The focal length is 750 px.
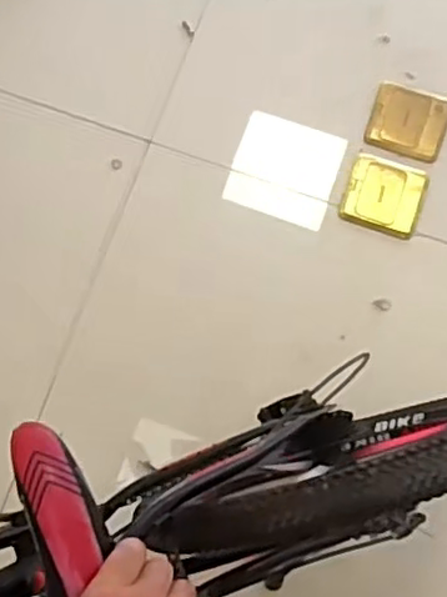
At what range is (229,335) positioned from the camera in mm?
1265

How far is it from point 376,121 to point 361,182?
110 millimetres

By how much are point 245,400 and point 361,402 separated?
7.26 inches

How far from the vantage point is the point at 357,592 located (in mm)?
1128

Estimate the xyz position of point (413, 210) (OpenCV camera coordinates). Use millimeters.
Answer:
(301, -141, 1242)

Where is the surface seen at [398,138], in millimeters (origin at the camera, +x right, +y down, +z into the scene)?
(287, -266, 1280)

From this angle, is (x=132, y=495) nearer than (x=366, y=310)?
Yes

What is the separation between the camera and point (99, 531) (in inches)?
20.64

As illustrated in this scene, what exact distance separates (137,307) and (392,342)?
0.41 m

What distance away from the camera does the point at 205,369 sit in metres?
1.25

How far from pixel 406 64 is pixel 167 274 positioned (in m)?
0.54

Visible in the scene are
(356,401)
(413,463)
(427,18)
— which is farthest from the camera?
(427,18)

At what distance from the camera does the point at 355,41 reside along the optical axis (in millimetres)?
1303

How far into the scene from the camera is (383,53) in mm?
1305

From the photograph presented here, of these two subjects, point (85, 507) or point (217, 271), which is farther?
point (217, 271)

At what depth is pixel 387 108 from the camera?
1282 mm

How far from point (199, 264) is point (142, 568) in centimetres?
78.7

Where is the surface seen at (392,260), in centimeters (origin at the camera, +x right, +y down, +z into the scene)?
(26.4, -6.0, 122.7)

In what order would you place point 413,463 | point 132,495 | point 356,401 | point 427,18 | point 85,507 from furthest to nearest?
1. point 427,18
2. point 356,401
3. point 132,495
4. point 413,463
5. point 85,507

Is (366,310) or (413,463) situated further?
(366,310)

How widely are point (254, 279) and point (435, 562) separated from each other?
50.3 cm

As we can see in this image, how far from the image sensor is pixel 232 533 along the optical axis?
0.70m

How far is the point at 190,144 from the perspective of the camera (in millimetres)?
1264
